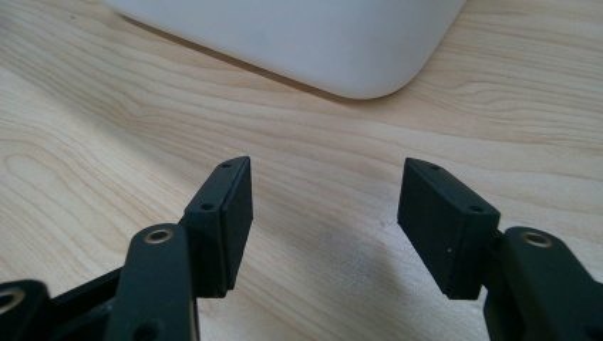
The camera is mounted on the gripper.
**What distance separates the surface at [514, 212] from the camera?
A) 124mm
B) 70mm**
A

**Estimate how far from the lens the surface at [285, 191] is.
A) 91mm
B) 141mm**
B

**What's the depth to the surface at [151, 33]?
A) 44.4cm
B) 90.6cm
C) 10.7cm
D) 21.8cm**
D

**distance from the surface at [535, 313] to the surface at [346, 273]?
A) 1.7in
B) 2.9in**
B

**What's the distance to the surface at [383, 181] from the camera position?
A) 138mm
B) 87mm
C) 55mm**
A

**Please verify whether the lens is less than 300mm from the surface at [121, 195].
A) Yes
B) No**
A

